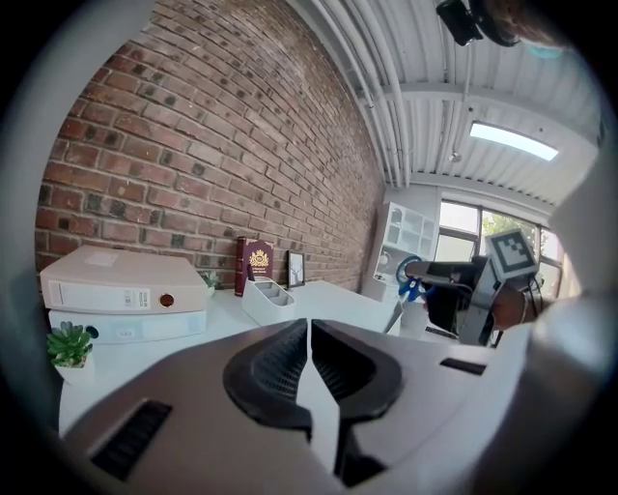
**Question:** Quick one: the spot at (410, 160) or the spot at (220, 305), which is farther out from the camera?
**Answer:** It would be the spot at (410, 160).

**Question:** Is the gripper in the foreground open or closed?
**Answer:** Its fingers are almost closed, with just a narrow gap between them.

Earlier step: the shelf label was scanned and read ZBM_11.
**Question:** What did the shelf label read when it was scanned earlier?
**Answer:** ZBM_11

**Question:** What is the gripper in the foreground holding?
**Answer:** Nothing

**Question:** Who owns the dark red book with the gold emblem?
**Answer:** Can't tell from the photo

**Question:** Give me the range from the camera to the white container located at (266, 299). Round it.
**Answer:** Depth: 0.4 m.

